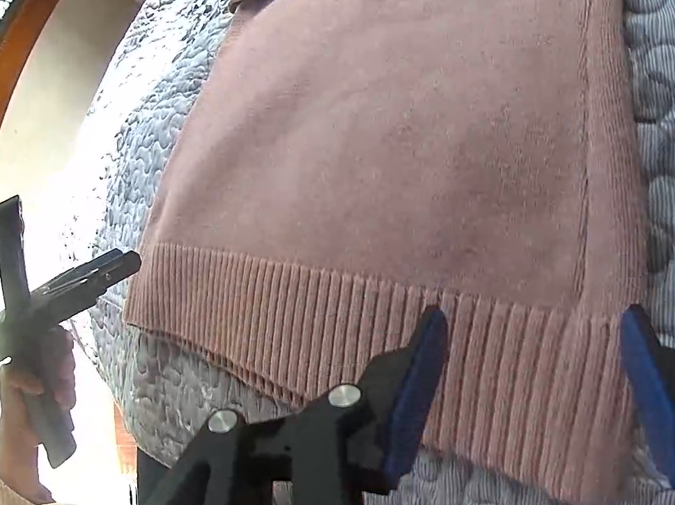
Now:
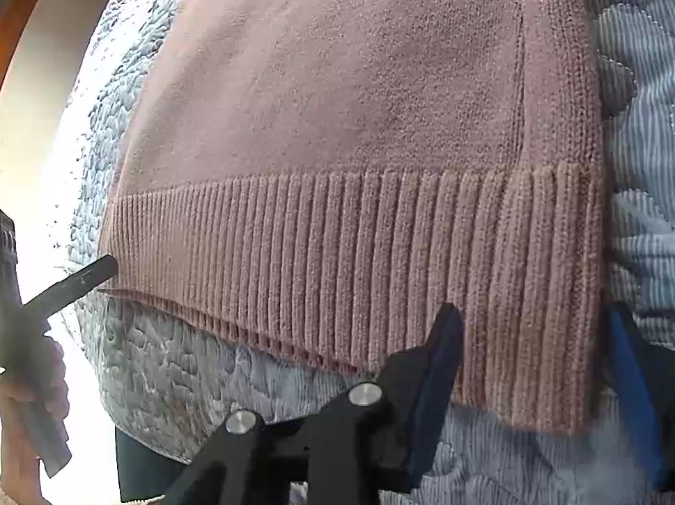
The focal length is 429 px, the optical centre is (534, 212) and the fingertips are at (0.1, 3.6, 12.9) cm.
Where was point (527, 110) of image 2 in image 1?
[588, 268]
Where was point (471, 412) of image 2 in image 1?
[523, 486]
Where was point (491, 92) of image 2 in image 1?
[557, 243]
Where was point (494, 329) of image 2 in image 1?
[551, 429]
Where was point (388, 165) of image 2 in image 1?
[464, 290]
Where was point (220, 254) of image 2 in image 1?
[285, 331]
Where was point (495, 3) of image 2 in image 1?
[563, 160]
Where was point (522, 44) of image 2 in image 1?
[587, 208]
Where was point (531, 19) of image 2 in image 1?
[596, 189]
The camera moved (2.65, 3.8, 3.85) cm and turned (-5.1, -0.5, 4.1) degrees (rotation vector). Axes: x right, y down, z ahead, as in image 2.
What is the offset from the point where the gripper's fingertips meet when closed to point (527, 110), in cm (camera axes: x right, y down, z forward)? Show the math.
Match in image 1: (588, 268)
Lens distortion: small
Corrected for the turn = (588, 268) rotated by (5.1, 0.5, -4.1) degrees = (594, 225)
Shift in y = 225 - 110 = 115 px
Pixels from centre = 225 - 212 = 13 px
Depth = (focal length * move down - pixels from centre * move ahead) / shift = (429 * 3.8 - 13 * 3.85) / 115 = (1630.2 - 50.05) / 115 = 1580.15 / 115 = 13.7 cm
Right of the camera = (x - centre x) * depth / focal length = (527 - 534) * 13.7 / 429 = -0.2 cm
Down from the camera = (y - centre y) * depth / focal length = (110 - 212) * 13.7 / 429 = -3.3 cm
Offset = (right, down, depth) - fingertips = (-0.2, -3.3, 13.7) - (0.1, 3.6, 12.9) = (-0.3, -6.9, 0.8) cm
Between the fingers? no
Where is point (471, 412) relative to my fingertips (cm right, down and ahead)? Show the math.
Match in image 1: (523, 486)
Lens distortion: too large to triangulate
Depth ~ 13.6 cm
Right of the camera ~ -2.2 cm
Down from the camera ~ 7.0 cm
Offset = (right, down, depth) - fingertips = (-2.2, 7.0, 13.6) - (0.1, 3.6, 12.9) = (-2.3, 3.4, 0.7) cm
Between the fingers? no
